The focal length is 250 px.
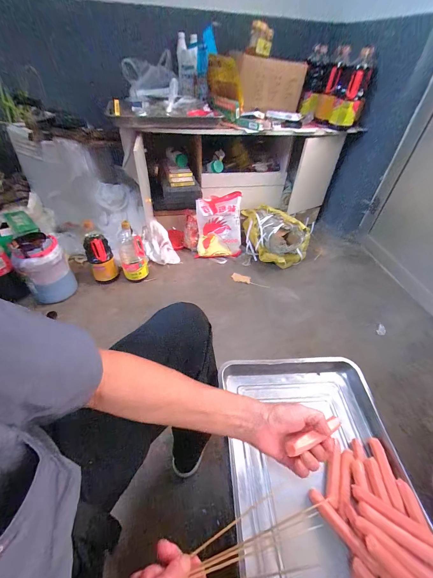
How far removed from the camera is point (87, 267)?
124.8 centimetres

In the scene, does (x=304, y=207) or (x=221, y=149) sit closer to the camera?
(x=221, y=149)

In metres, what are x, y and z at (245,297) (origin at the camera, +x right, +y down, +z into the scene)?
(0.130, 0.039, 1.117)

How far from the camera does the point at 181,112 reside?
1025mm

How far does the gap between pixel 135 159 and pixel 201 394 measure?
117.9 centimetres

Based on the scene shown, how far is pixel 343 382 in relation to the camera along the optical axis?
577 mm

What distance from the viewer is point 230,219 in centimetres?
122.7

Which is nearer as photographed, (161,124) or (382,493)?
(382,493)

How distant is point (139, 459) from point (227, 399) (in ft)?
0.592

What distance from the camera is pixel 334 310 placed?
101.9cm

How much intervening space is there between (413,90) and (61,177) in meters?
1.597

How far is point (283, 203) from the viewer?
1402 mm

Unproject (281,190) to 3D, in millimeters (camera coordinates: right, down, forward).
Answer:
(355, -541, 1358)

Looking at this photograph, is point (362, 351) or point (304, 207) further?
point (304, 207)

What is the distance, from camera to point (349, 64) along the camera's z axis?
3.544ft

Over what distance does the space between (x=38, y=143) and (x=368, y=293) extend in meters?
1.579

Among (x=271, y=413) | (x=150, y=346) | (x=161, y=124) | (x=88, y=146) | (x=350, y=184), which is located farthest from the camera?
(x=350, y=184)

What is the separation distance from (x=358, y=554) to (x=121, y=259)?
112.4cm

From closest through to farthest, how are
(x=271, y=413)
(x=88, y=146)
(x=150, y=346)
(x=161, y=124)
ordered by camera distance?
(x=271, y=413), (x=150, y=346), (x=161, y=124), (x=88, y=146)

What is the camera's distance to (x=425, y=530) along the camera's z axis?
1.221ft

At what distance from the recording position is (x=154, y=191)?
1.301 meters

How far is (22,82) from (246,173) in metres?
0.978

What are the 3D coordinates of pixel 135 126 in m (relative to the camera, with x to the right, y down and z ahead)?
(-0.333, -0.667, 1.016)
